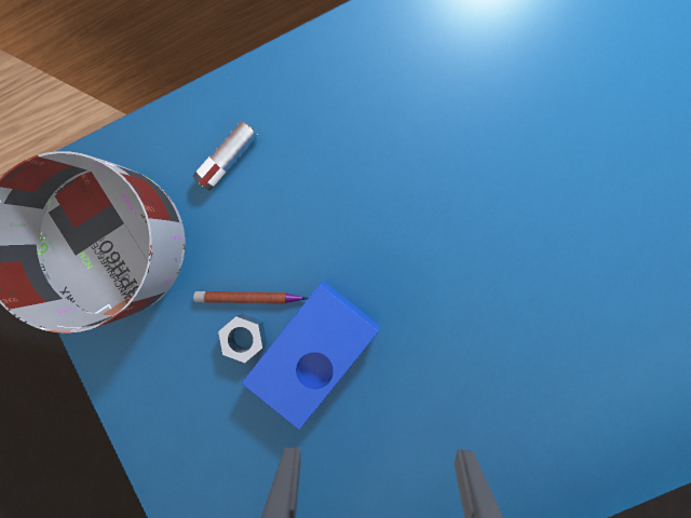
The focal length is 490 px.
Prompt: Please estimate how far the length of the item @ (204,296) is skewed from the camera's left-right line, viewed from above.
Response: about 1 degree

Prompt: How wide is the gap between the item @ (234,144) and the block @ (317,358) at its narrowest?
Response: about 138 mm

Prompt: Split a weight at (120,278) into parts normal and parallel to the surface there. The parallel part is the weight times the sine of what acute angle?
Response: about 0 degrees

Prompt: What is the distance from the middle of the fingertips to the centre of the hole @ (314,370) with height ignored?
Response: about 79 mm

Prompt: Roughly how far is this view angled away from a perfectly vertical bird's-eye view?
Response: about 4 degrees

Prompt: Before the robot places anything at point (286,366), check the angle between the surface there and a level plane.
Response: about 0 degrees

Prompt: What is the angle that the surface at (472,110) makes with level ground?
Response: about 0 degrees

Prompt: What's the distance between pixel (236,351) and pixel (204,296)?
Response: about 61 mm

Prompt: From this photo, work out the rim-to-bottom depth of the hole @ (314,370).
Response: about 20 mm

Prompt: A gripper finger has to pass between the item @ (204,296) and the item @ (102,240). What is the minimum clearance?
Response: about 24 mm

